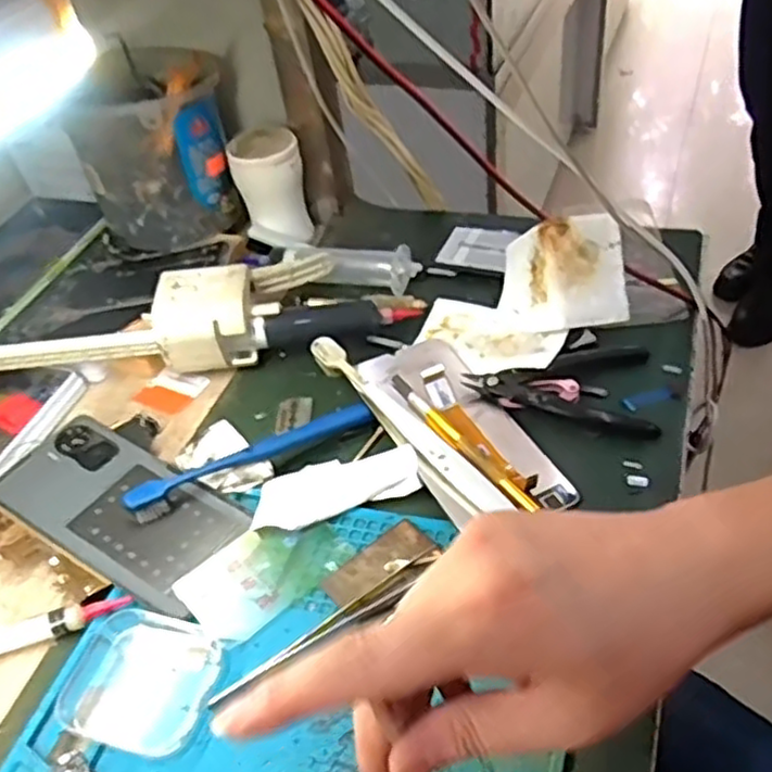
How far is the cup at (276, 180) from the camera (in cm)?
59.9
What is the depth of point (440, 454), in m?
0.443
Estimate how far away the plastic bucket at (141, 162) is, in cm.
59.3
